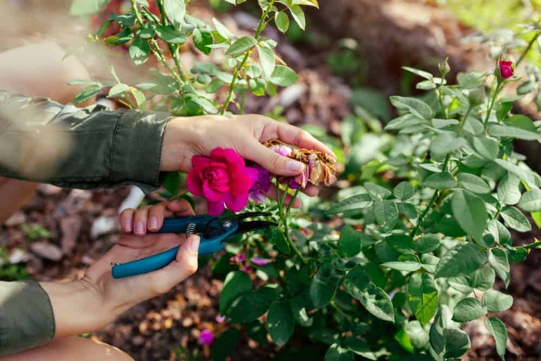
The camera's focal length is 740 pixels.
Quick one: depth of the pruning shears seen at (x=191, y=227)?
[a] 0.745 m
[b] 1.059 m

[a] 0.745 m

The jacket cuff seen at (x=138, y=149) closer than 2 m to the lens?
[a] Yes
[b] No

[a] Yes

